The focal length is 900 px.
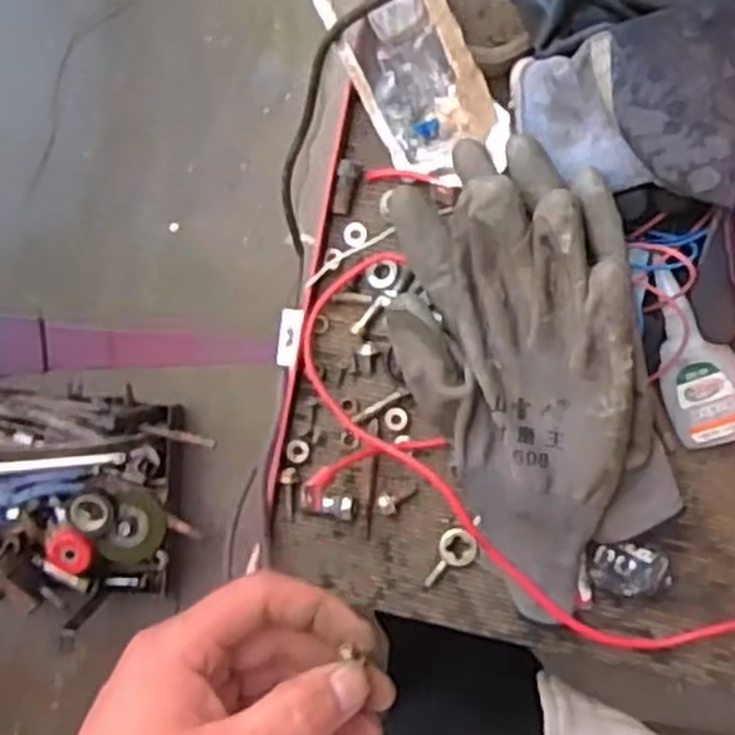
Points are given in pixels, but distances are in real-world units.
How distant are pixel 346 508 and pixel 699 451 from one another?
186 mm

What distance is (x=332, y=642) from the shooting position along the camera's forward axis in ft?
1.087

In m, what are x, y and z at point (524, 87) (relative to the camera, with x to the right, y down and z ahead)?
(0.075, -0.134, 0.428)

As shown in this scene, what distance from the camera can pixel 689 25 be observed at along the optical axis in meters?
0.396

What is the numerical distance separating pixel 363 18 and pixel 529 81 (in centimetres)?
10.1

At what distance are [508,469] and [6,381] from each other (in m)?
0.973

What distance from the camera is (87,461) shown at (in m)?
1.206

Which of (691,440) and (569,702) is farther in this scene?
(569,702)

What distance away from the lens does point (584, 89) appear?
40.3cm

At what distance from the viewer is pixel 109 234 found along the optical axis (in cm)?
129.5

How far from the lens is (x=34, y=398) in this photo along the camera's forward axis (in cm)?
121.9

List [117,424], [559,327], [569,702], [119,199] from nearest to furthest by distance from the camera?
[559,327] → [569,702] → [117,424] → [119,199]

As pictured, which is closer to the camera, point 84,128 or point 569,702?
point 569,702

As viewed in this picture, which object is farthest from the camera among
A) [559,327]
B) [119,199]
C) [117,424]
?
[119,199]

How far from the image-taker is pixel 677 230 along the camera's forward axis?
1.416 feet

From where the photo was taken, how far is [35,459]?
3.980ft

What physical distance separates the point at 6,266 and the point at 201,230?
0.908 feet

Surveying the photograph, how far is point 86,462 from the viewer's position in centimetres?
121.9

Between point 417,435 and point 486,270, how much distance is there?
0.358ft

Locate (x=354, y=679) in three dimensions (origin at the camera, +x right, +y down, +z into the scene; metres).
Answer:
(-0.004, 0.112, 0.324)

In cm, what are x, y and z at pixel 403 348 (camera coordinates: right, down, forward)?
(1.7, -0.9, 42.8)

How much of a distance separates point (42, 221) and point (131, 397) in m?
0.291

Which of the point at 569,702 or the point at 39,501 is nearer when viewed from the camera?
the point at 569,702
